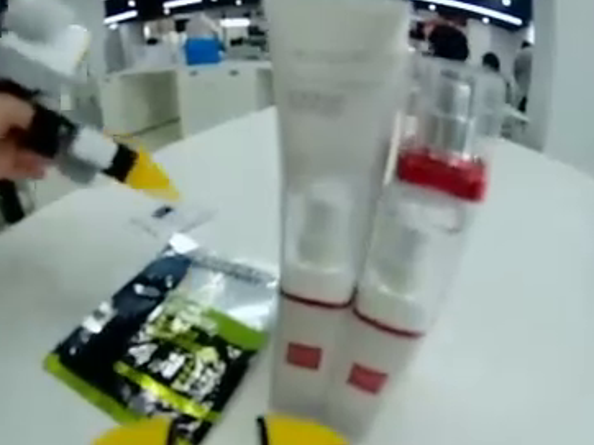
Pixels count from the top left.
**Question:** For my depth test, please say which of the spot at (151, 137) and the black-and-green foil packet located at (161, 345) is the farther object.
**Answer:** Of the two, the spot at (151, 137) and the black-and-green foil packet located at (161, 345), the farther is the spot at (151, 137).

**Question:** Which object, the spot at (107, 263) or the spot at (376, 160), has more distance to the camera?
**Answer:** Of the spot at (107, 263) and the spot at (376, 160), the one sitting further away is the spot at (107, 263).

**Question:** what is distance of the spot at (232, 294) to the camera
[mm]
**Answer:** The camera sees the spot at (232, 294) at a depth of 248 mm.

**Question:** Guess how far the spot at (38, 263) is from the lens. [mm]
**Answer:** Measured from the camera, the spot at (38, 263) is 257 mm away.

**Question:** Between the red collar located at (443, 174) and the spot at (501, 275), what's closest to the camera?
**Answer:** Looking at the red collar located at (443, 174) and the spot at (501, 275), the camera sits closer to the red collar located at (443, 174).

**Question:** Depth reading at the spot at (227, 142)? [mm]
**Answer:** The estimated depth of the spot at (227, 142) from the camera is 585 mm.

**Question:** How far do you reckon the red collar located at (443, 174) is from the spot at (38, 263)? [mm]
**Answer:** The real-world distance between the red collar located at (443, 174) and the spot at (38, 263) is approximately 332 mm.

